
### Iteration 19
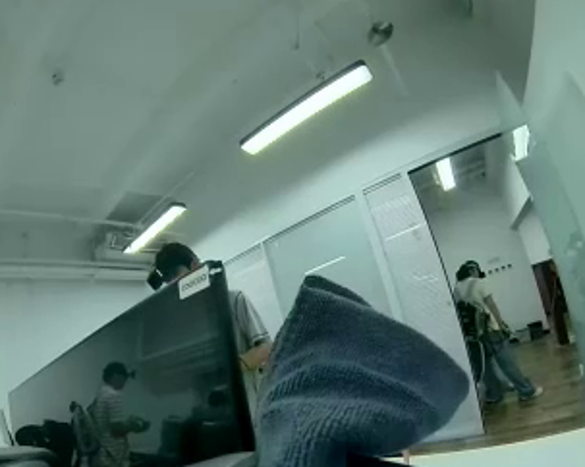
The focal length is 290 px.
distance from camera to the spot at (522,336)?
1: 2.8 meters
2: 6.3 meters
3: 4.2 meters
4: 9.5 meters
3: 4.2 meters
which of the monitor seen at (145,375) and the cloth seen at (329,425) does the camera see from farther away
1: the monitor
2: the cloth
1: the monitor
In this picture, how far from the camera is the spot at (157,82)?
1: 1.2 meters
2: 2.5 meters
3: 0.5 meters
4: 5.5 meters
2: 2.5 meters

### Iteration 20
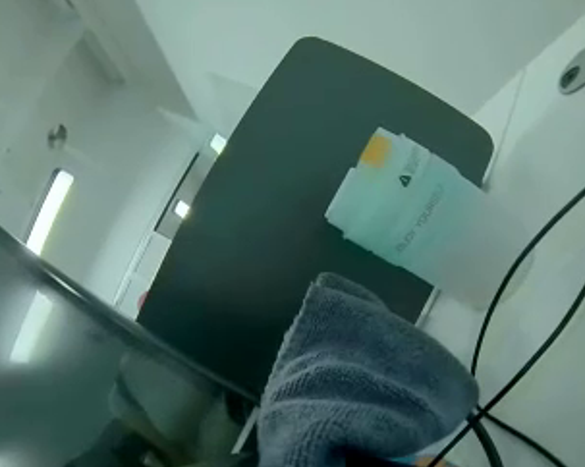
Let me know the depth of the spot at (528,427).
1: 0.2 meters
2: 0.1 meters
2: 0.1 meters
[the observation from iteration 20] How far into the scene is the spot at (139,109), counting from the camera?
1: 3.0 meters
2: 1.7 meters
1: 3.0 meters
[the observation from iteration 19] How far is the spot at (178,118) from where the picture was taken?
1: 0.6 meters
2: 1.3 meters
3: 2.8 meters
3: 2.8 meters
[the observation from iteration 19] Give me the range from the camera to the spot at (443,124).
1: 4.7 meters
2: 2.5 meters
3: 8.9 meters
2: 2.5 meters
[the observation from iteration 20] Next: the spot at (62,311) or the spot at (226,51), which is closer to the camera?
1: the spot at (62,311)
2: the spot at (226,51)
1: the spot at (62,311)
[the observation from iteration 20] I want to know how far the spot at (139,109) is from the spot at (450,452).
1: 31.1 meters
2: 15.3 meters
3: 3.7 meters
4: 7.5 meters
3: 3.7 meters
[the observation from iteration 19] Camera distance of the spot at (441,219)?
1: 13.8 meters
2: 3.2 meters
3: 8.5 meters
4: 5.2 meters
4: 5.2 meters
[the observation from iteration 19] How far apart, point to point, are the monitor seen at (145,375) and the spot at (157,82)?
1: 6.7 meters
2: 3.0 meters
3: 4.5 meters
2: 3.0 meters
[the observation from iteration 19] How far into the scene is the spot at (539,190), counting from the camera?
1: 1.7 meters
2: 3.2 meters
1: 1.7 meters
